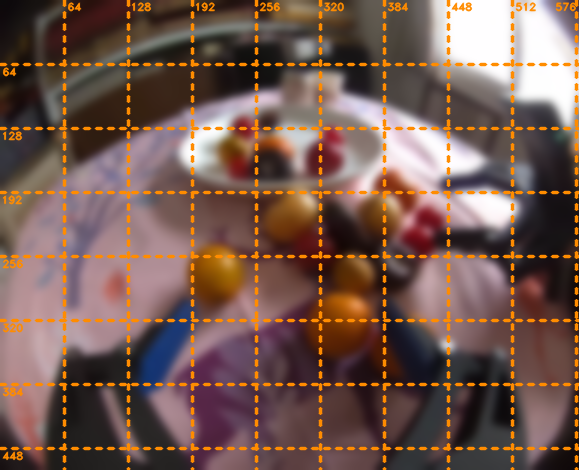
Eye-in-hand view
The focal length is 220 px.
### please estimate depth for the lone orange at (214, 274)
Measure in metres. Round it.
0.12 m

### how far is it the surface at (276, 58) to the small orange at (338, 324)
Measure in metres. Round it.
1.21 m

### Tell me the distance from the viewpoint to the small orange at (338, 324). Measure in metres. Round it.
0.10 m

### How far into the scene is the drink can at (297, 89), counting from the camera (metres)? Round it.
0.34 m

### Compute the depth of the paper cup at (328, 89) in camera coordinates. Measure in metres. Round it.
0.36 m

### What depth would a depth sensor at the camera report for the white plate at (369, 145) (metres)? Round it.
0.25 m

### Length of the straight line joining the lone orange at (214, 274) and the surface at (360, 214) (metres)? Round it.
0.11 m

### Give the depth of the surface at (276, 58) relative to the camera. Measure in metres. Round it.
0.85 m

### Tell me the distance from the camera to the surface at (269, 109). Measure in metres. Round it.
0.34 m

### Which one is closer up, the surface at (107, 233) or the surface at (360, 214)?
the surface at (360, 214)

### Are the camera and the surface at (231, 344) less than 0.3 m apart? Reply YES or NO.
YES

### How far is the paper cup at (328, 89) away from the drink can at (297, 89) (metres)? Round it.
0.07 m

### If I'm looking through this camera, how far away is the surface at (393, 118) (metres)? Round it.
0.36 m

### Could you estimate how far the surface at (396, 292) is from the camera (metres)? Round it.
0.14 m

